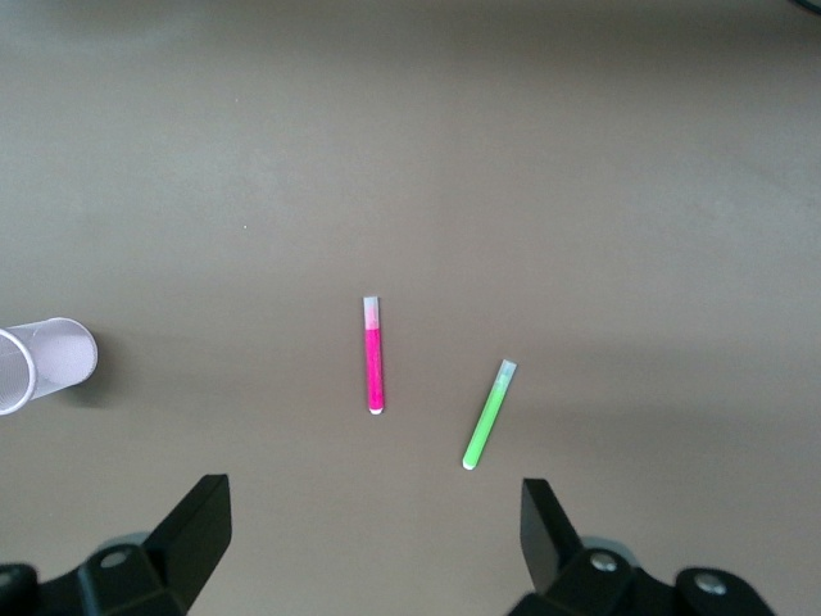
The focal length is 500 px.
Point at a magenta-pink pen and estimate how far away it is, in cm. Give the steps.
Pixel: (372, 302)
Edges: (370, 296), (376, 413)
Size in pixels = sqrt((376 - 370)^2 + (413 - 296)^2) = 117 px
Physical size ≈ 13.1 cm
Distance = focal length * physical size / size in pixels = 500 * 13.1 / 117 = 56.0 cm
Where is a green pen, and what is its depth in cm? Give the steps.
Pixel: (506, 372)
Edges: (467, 469), (510, 360)
Size in pixels = sqrt((510 - 467)^2 + (469 - 360)^2) = 117 px
Physical size ≈ 13.4 cm
Distance = focal length * physical size / size in pixels = 500 * 13.4 / 117 = 57.3 cm
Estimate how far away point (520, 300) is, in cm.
54.5
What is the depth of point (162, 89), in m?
0.542
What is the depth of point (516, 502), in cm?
57.3
